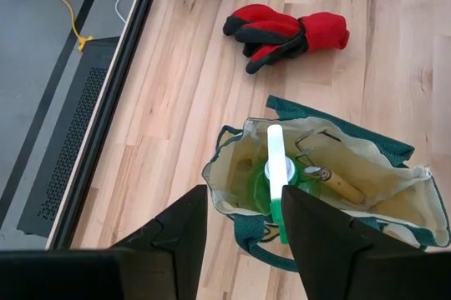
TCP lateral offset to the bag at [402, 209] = Right: 0.145 metres
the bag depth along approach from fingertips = 0.104 metres
